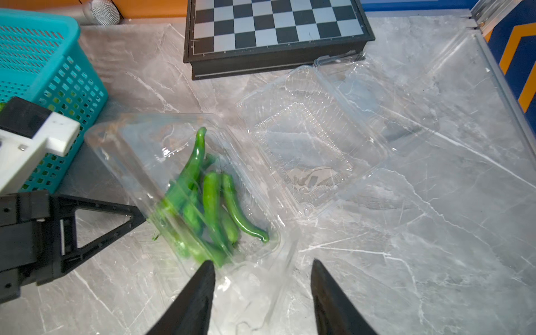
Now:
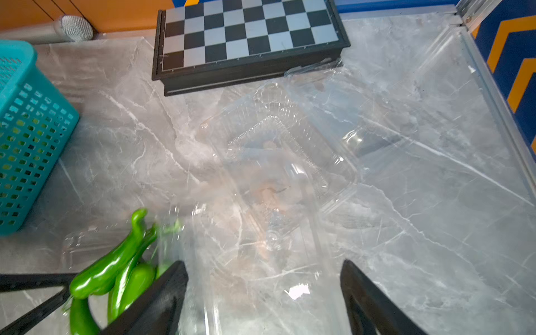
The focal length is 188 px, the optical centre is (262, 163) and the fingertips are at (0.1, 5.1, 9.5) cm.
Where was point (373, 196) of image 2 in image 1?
[395, 181]
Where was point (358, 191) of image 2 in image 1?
[381, 176]
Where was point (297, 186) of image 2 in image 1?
[323, 168]
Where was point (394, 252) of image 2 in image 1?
[415, 232]
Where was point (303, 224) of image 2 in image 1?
[329, 203]
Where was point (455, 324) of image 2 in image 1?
[474, 299]
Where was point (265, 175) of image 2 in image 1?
[292, 157]
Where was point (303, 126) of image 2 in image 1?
[329, 113]
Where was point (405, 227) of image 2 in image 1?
[426, 210]
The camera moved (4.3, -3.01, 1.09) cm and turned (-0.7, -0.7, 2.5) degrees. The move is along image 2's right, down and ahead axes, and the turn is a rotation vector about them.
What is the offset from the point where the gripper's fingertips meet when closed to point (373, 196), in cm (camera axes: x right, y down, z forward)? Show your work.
Match in image 1: (395, 181)
Lens distortion: small
Corrected for the turn = (395, 181) rotated by (0.7, 0.7, -2.5) degrees = (399, 173)
Disparity in x = 399 - 373 = 26 px
Pixels from centre = 399 - 262 = 137 px
Depth = (focal length · move right - pixels from centre · move ahead) / disparity = (188 · 4.3 - 137 · 1.09) / 26 = (808.4 - 149.33) / 26 = 659.07 / 26 = 25.3 cm
Right of the camera ≈ 15.0 cm
Down from the camera ≈ 4.2 cm
Offset = (right, down, depth) - fingertips = (15.0, 4.2, 25.3) - (0.1, 5.1, 9.5) = (14.9, -0.9, 15.8) cm
Between the fingers? no
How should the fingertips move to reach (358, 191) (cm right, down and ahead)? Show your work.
Match in image 1: (381, 176)
Lens distortion: small
Corrected for the turn = (381, 176) rotated by (0.7, 0.7, -2.5) degrees = (385, 168)
Disparity in x = 385 - 358 = 27 px
Pixels from centre = 385 - 262 = 123 px
Depth = (focal length · move right - pixels from centre · move ahead) / disparity = (188 · 4.3 - 123 · 1.09) / 27 = (808.4 - 134.07) / 27 = 674.33 / 27 = 25.0 cm
Right of the camera ≈ 12.9 cm
Down from the camera ≈ 3.5 cm
Offset = (right, down, depth) - fingertips = (12.9, 3.5, 25.0) - (0.1, 5.1, 9.5) = (12.8, -1.6, 15.5) cm
Between the fingers? no
